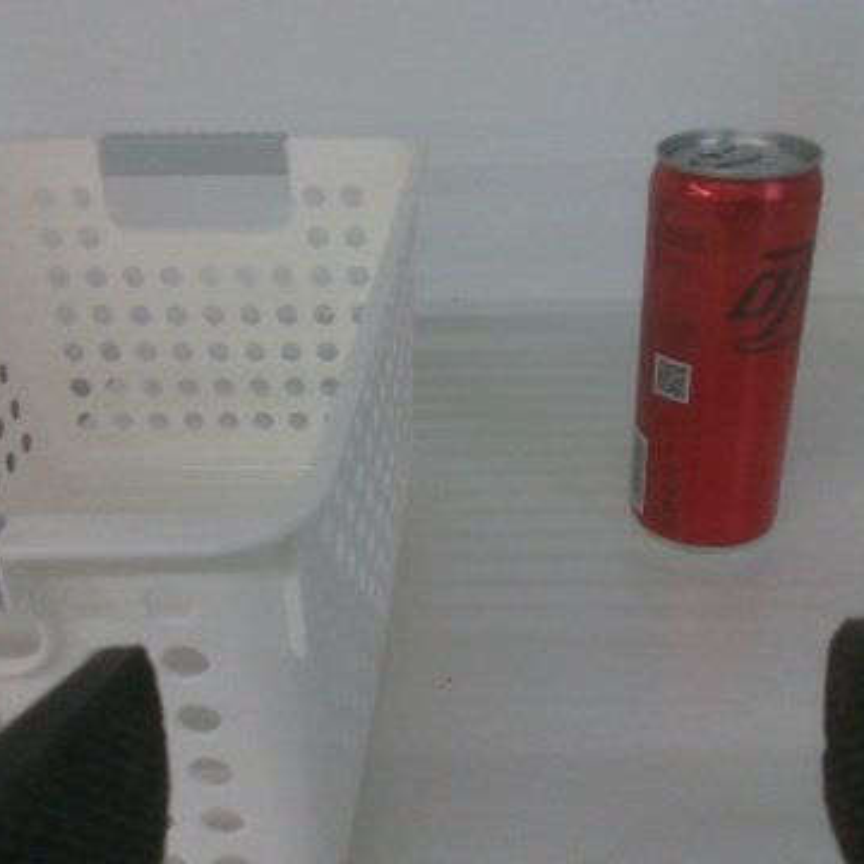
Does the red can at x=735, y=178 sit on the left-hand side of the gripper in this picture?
No
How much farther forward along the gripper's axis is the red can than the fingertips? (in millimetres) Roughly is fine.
235 mm
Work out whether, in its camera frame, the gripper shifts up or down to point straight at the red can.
Up
